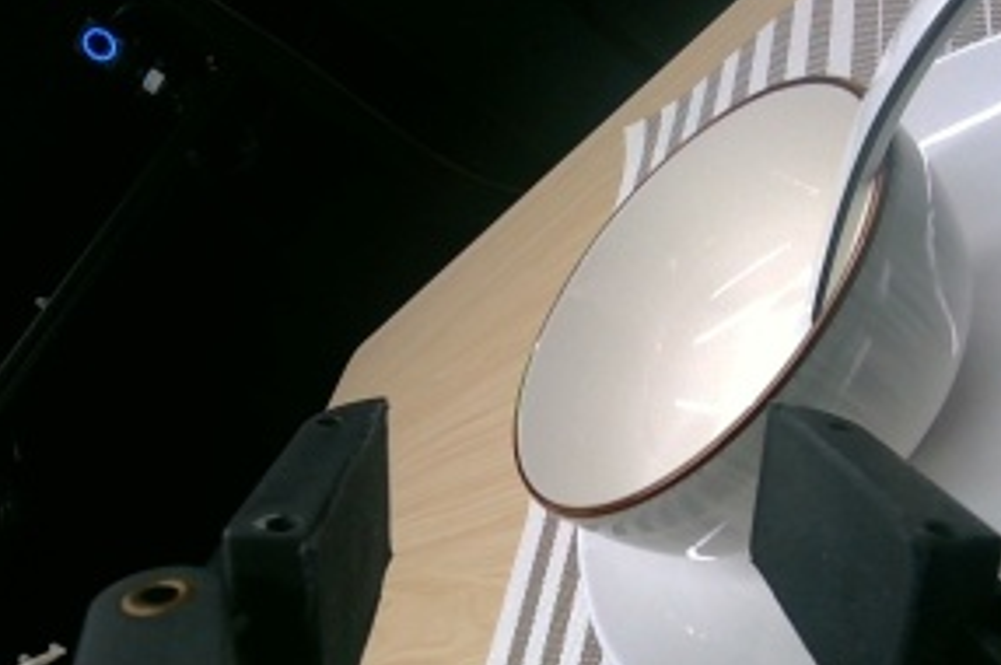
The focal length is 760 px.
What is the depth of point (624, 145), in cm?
46.5
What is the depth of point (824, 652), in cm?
8.4
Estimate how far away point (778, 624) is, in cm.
18.6
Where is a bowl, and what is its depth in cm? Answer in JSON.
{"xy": [715, 320], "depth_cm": 21.6}
